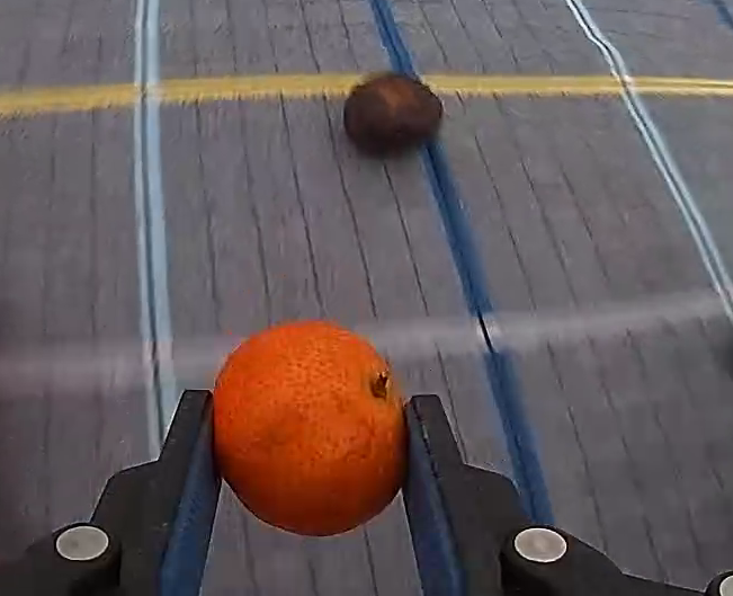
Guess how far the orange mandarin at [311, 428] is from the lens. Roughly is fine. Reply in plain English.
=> The distance from the camera to the orange mandarin at [311, 428] is 10 cm.
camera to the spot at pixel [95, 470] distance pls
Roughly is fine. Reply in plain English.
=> In this image, the depth of the spot at pixel [95, 470] is roughly 18 cm.
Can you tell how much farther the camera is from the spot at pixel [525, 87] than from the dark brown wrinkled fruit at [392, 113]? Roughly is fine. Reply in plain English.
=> From the camera, the spot at pixel [525, 87] is more distant than the dark brown wrinkled fruit at [392, 113] by 4 cm.
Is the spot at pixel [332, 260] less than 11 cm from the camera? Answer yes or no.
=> No.
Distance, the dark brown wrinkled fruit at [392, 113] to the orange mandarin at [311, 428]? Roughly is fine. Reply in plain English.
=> The straight-line distance between the dark brown wrinkled fruit at [392, 113] and the orange mandarin at [311, 428] is 16 cm.
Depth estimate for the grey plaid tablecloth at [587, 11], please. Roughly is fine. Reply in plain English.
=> Measured from the camera, the grey plaid tablecloth at [587, 11] is 31 cm away.
